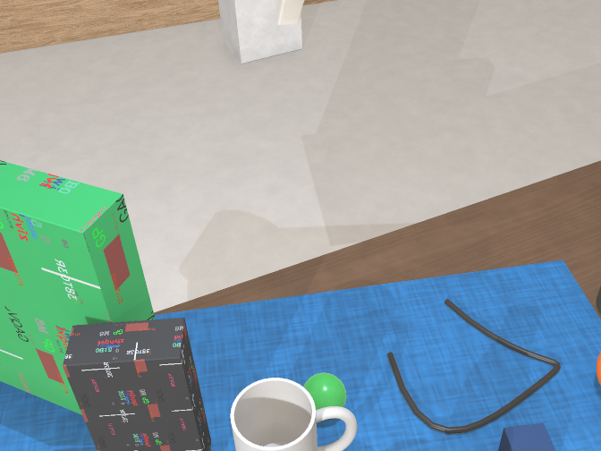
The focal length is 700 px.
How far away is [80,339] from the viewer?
54.2 cm

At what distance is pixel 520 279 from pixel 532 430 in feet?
0.756

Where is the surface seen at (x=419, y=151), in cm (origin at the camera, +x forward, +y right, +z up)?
(218.1, 36.6, 22.8)

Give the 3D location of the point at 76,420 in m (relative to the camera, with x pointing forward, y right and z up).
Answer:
(0.691, -0.220, -0.191)

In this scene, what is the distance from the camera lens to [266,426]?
2.097ft

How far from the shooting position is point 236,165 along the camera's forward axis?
2.167 meters

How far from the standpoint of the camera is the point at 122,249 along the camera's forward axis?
547 millimetres

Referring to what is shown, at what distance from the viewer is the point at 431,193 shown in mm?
2019

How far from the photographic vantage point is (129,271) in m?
0.563

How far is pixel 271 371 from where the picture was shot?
28.60 inches

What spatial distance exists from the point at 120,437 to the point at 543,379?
1.334ft

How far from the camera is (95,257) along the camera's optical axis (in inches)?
20.35

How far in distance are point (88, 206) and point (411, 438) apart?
36.6 centimetres

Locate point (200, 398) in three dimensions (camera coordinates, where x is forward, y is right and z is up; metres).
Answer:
(0.617, -0.087, -0.152)

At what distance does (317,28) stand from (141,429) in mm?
2505

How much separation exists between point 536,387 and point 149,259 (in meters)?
1.323

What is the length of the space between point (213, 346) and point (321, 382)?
14.8cm

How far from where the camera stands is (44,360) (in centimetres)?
65.3
